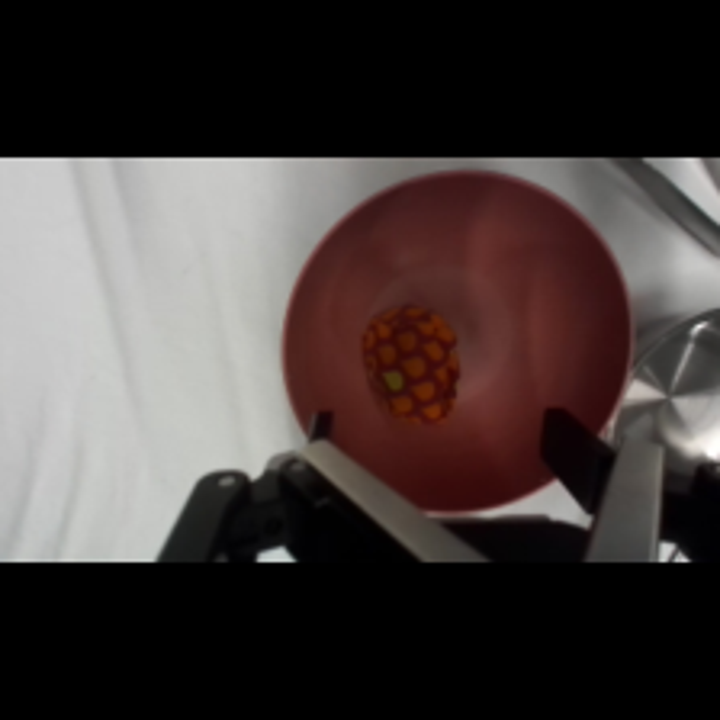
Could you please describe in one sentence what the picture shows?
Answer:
A gripper is positioned over a red bowl holding an orange, pineapple-patterned object, on a white cloth with shiny metal items to the right.
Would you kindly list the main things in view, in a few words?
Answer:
Red bowl, orange pineapple-like object, shiny metal items, white cloth, gripper
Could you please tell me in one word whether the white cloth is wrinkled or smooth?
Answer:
Wrinkled
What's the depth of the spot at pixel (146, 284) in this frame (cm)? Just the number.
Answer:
24.6
